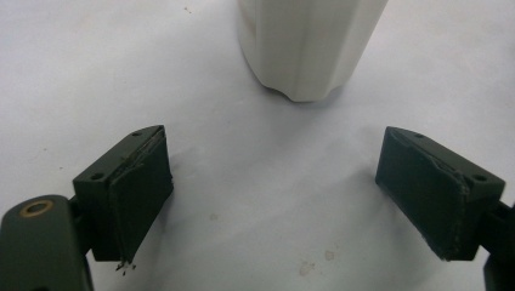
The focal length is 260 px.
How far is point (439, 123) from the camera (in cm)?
11.7
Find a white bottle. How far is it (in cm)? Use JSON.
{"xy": [305, 36], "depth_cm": 8.8}
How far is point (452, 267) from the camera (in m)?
0.091
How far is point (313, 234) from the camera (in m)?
0.096
